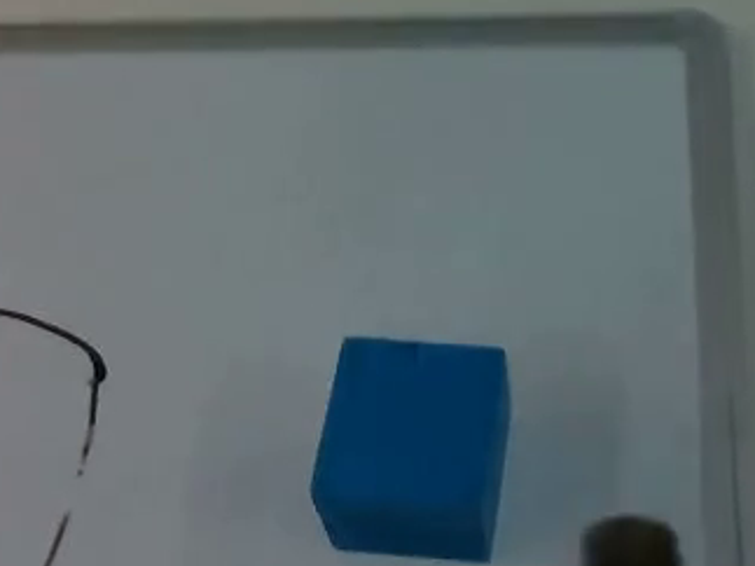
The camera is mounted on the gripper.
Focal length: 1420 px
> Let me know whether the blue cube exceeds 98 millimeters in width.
no
